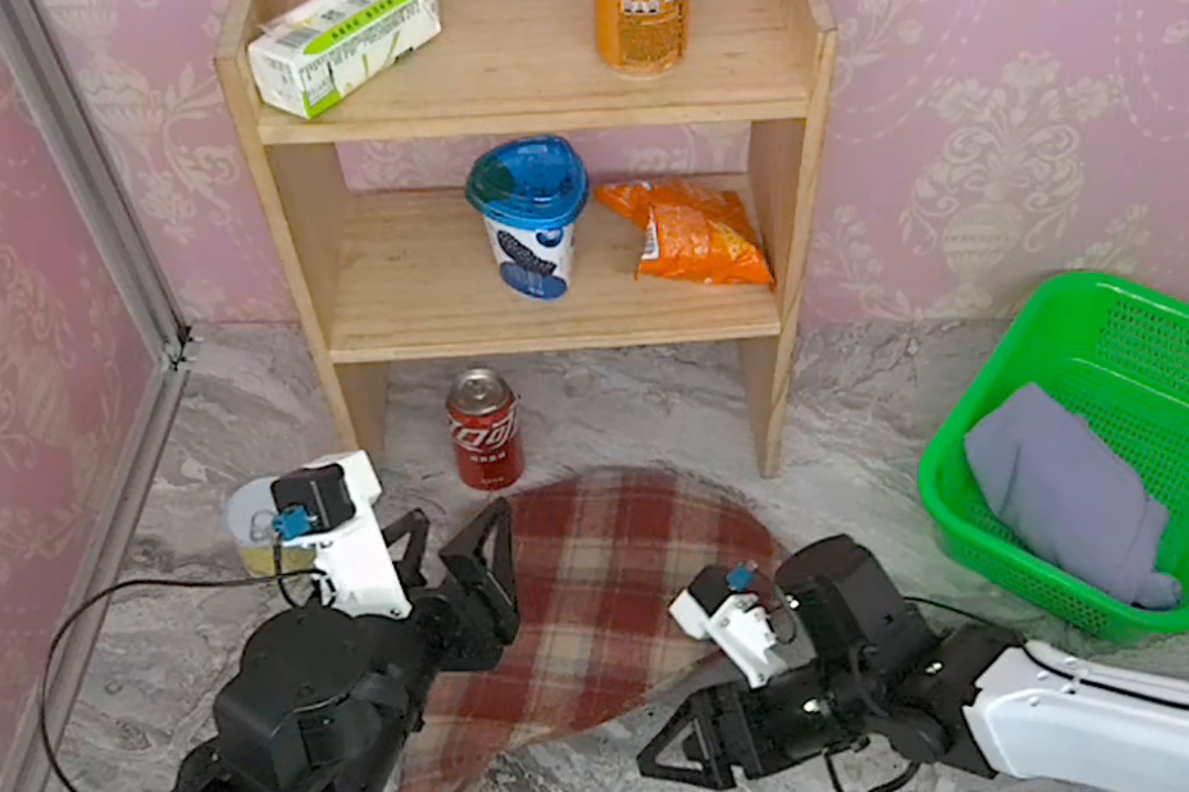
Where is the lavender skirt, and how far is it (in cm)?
(1066, 492), 99.6 cm
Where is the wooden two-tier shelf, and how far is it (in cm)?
(382, 280), 97.3 cm
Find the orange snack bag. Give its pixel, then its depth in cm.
(690, 234), 91.8 cm
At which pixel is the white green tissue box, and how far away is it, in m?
(344, 37), 0.747 m
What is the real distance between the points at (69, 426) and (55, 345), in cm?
7.7
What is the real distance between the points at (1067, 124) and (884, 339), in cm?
28.5
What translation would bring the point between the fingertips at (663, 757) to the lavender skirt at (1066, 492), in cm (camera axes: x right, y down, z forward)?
35.6, -18.5, 17.1
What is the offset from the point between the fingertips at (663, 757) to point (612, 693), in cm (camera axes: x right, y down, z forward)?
-4.0, -2.5, 9.7
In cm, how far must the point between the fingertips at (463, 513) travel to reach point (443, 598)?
11.6
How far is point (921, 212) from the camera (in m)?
1.141
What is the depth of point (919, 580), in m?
1.030
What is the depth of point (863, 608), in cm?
69.3
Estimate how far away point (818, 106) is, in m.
0.776
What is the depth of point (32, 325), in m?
1.022
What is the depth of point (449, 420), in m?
1.028
